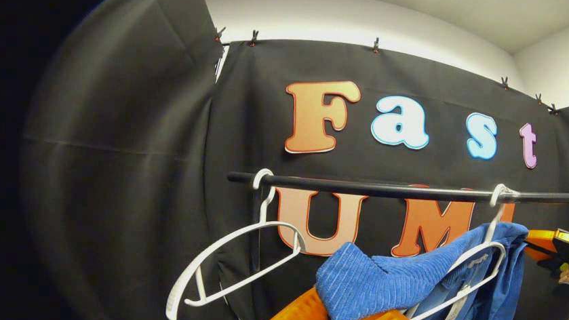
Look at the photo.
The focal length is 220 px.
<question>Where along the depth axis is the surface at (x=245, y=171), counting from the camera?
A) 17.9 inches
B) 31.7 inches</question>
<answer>B</answer>
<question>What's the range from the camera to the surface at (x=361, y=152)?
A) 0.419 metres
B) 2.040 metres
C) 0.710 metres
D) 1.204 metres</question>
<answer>C</answer>
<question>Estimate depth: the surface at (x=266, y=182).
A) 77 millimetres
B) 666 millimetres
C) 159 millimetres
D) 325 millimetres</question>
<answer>D</answer>
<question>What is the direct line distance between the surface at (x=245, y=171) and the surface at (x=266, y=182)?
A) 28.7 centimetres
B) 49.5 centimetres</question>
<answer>B</answer>
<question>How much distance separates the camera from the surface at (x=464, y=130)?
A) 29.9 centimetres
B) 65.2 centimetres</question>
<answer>B</answer>
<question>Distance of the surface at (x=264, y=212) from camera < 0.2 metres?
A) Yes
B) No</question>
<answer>B</answer>
